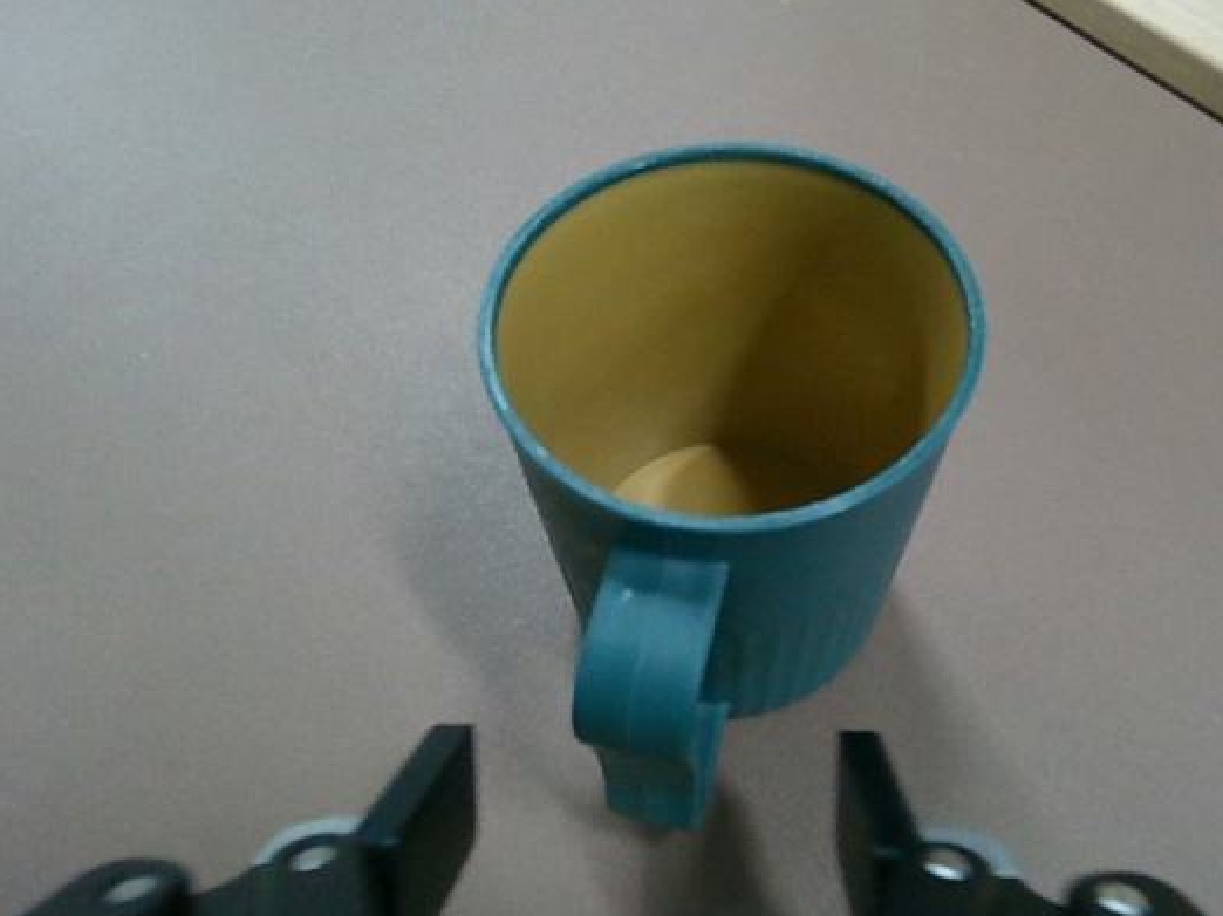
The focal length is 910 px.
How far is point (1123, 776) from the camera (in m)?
0.200
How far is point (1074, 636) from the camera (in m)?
0.218
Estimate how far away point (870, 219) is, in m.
0.168
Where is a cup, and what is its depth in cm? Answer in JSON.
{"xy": [734, 331], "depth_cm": 21.0}
